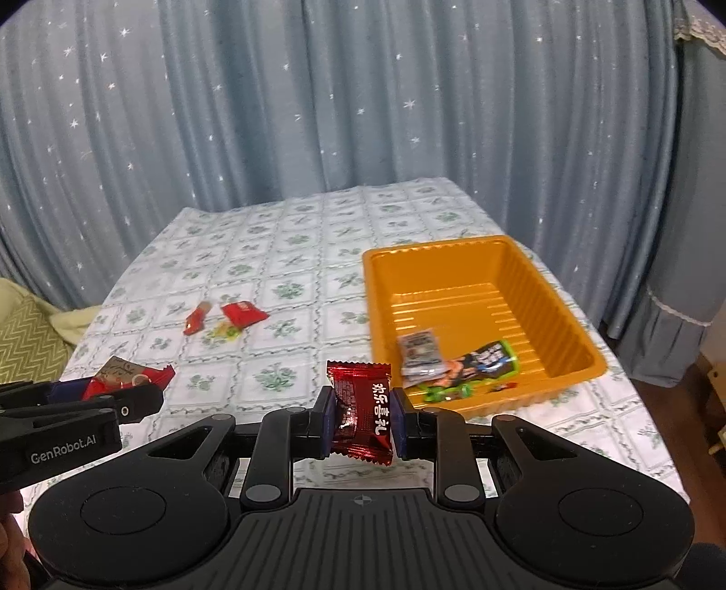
Which is nearer in depth, pixel (243, 290) or pixel (302, 404)? Answer in a sentence.
Answer: Between pixel (243, 290) and pixel (302, 404), the one that comes first in depth is pixel (302, 404).
Camera-to-pixel (636, 251) range? Answer in a sentence.
Answer: The camera depth at pixel (636, 251) is 102.1 centimeters.
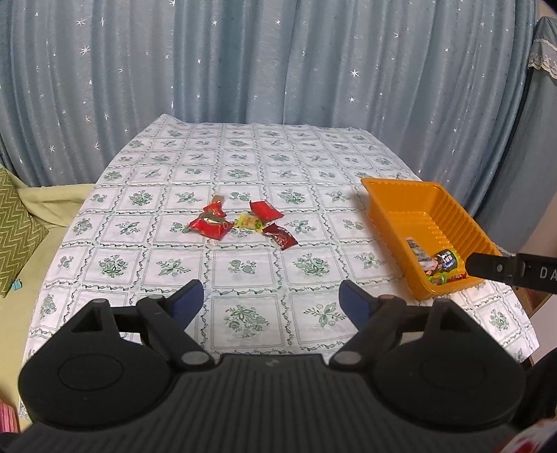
Which is nearer in depth, pixel (343, 95) or pixel (145, 55)? Answer in a sentence.
Answer: Between pixel (343, 95) and pixel (145, 55), the one that comes first in depth is pixel (145, 55).
Camera-to-pixel (114, 267) range? Answer in a sentence.
Answer: The camera depth at pixel (114, 267) is 34.3 centimeters.
